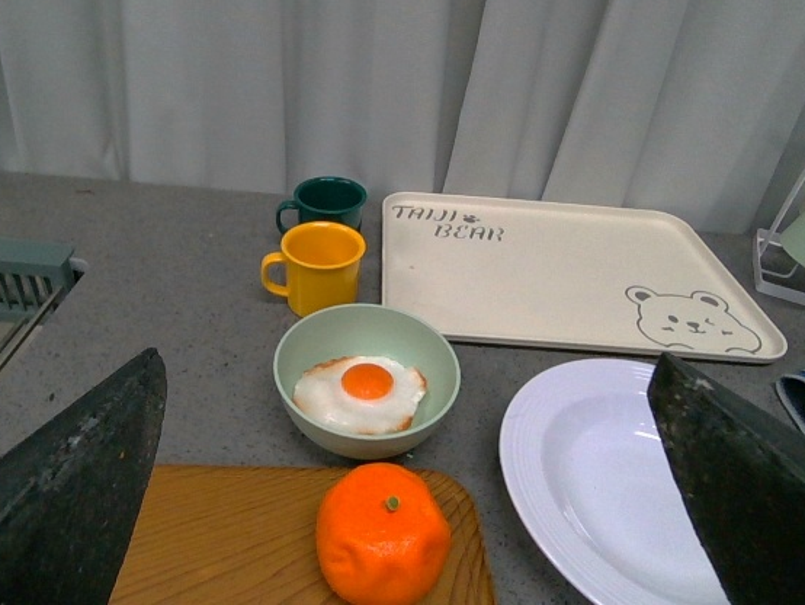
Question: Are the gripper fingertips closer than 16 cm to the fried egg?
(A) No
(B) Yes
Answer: A

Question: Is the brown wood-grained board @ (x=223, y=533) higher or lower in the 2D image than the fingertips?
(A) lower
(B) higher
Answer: A

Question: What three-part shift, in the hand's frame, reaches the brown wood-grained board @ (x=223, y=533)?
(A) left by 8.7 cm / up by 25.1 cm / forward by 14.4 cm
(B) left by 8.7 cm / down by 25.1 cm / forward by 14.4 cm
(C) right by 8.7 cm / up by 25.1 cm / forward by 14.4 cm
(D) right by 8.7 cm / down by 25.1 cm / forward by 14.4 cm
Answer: B

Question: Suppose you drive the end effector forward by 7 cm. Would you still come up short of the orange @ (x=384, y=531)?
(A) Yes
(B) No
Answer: A

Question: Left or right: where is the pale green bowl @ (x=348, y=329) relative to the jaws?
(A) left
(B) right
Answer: A

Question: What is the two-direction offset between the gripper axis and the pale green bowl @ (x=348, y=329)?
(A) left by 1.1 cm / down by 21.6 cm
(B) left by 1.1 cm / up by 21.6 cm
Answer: A

